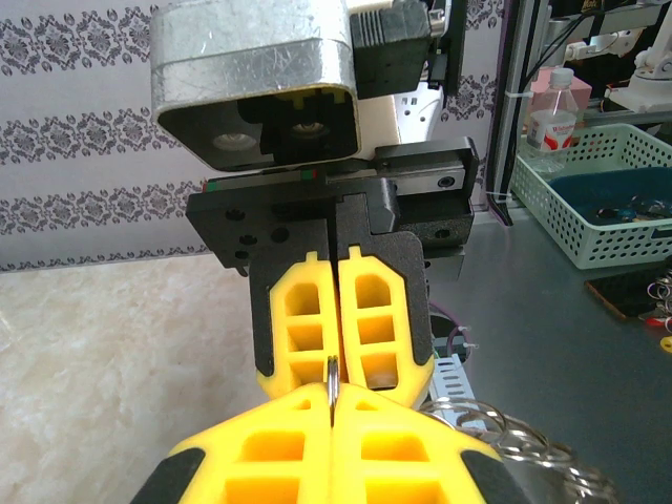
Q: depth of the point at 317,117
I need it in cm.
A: 10.5 cm.
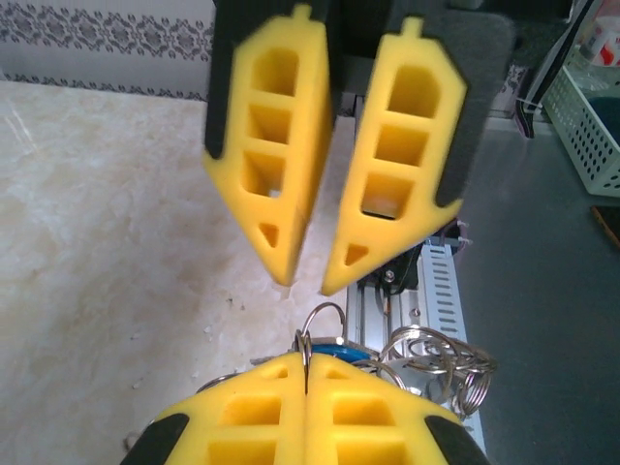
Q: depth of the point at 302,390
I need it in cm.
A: 7.3 cm.
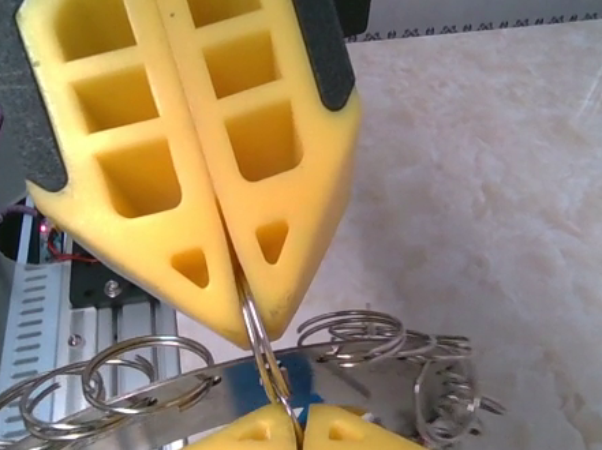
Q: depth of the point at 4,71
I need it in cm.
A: 7.6 cm.
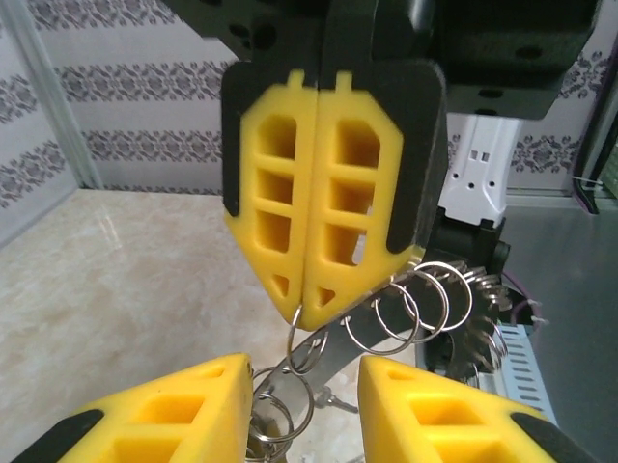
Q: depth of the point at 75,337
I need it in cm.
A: 49.3 cm.
